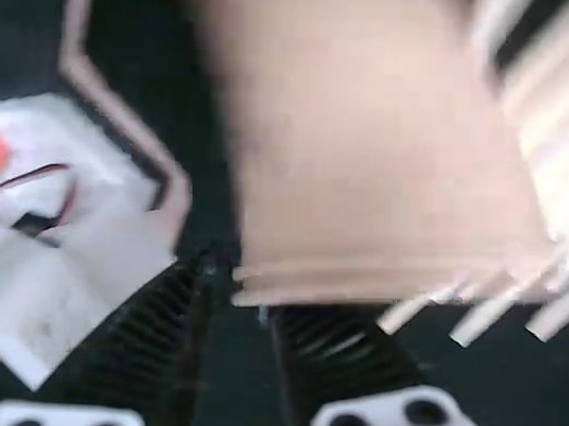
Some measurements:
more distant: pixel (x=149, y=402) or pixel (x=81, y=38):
Pixel (x=81, y=38).
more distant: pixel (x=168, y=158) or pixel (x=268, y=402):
Pixel (x=268, y=402).
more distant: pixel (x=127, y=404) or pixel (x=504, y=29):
Pixel (x=504, y=29).
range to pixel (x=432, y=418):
8.1 cm.
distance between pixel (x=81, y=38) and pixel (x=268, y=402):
20.2 cm.
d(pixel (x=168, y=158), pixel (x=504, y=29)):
12.6 cm.
